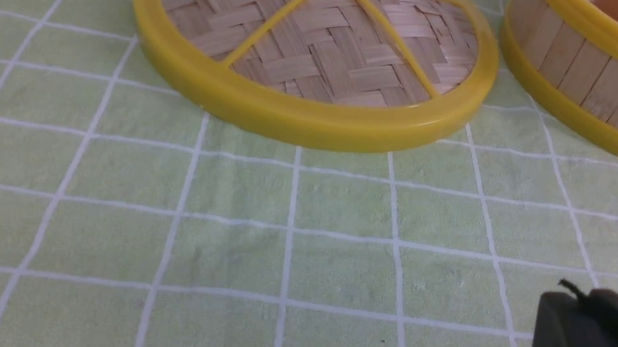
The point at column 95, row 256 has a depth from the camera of 23.1 cm.
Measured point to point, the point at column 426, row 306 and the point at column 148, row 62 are 19.4 cm apart.
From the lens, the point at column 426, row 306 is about 23.9 cm away.
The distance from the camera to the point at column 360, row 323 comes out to 22.9 cm.
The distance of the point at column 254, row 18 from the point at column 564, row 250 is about 19.9 cm.
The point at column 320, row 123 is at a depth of 28.4 cm.
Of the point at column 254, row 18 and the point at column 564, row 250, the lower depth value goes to the point at column 564, row 250.
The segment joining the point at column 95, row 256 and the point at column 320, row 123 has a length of 11.6 cm.
